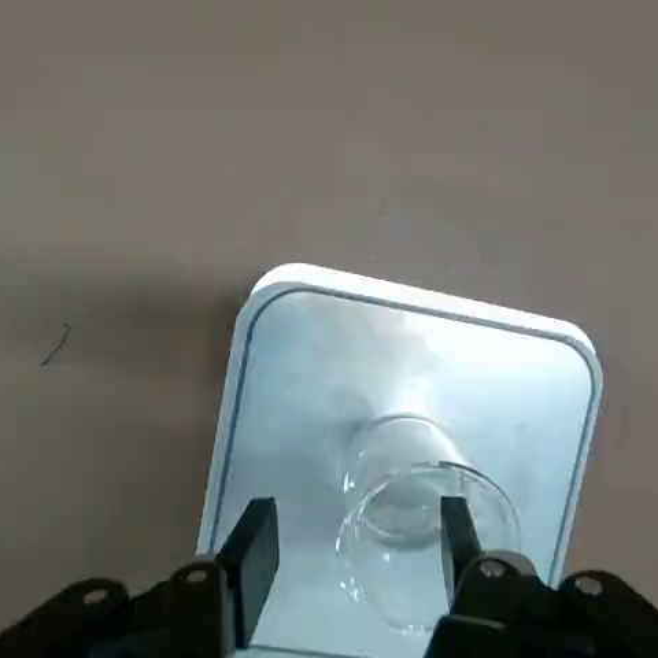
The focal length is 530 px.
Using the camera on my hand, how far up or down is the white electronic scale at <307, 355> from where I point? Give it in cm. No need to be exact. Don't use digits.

four centimetres up

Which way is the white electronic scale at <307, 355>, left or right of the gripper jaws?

left

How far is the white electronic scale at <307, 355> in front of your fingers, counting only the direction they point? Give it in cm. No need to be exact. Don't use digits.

five centimetres

